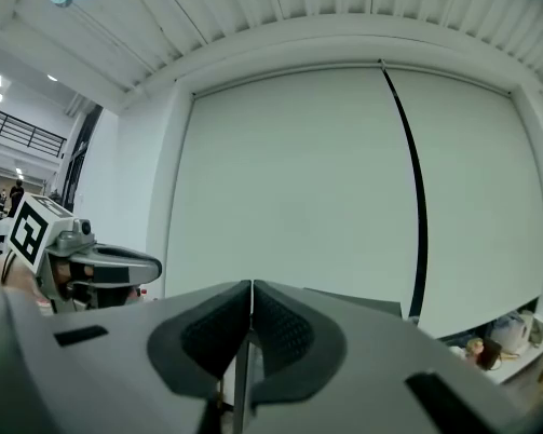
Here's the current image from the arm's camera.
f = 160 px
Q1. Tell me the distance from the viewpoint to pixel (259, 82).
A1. 113.1 centimeters

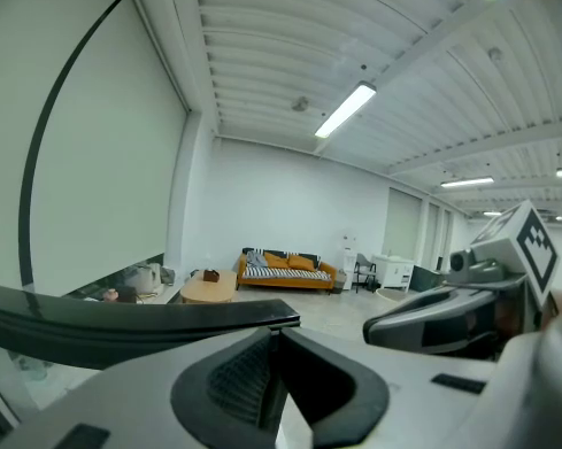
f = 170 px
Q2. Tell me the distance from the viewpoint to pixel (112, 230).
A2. 100.1 centimeters

